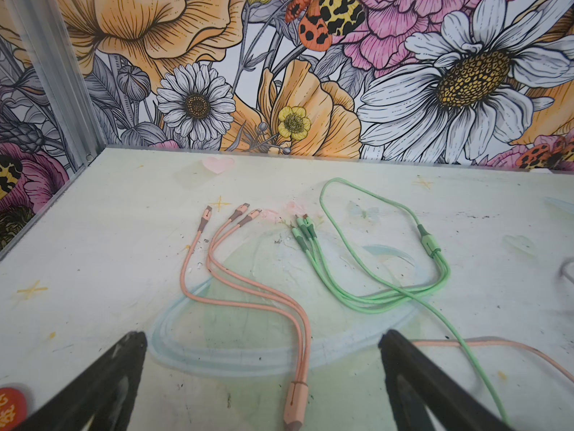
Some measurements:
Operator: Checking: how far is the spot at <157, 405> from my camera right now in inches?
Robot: 6.4 inches
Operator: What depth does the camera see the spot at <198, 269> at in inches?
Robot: 9.5 inches
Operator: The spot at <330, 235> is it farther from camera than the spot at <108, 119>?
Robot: no
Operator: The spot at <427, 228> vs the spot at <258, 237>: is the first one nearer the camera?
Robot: no
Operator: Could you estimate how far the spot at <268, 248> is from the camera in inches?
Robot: 10.8 inches
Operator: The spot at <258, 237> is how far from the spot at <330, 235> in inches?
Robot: 3.5 inches
